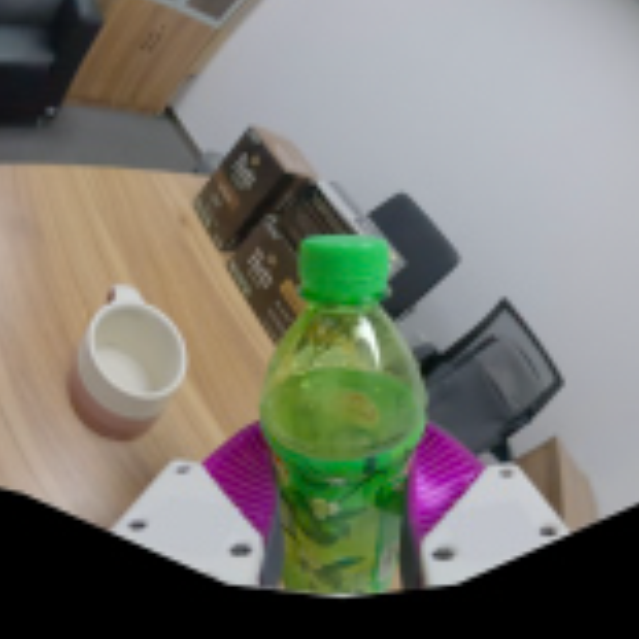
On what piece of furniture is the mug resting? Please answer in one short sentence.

The mug is resting on a wooden table.

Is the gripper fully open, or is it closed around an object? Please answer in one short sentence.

The gripper is closed around a bottle.

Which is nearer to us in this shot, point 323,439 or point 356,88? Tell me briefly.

Looking at point 323,439 and point 356,88, what sits nearer the lens is point 323,439.

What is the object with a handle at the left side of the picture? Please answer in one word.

Mug

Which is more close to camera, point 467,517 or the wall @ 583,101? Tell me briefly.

Of point 467,517 and the wall @ 583,101, the shallower in depth is point 467,517.

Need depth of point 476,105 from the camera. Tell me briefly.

The z-distance from the camera to point 476,105 is 123.0 cm.

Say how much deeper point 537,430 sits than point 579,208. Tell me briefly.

The additional distance from the camera to point 537,430, beyond point 579,208, is 27.6 cm.

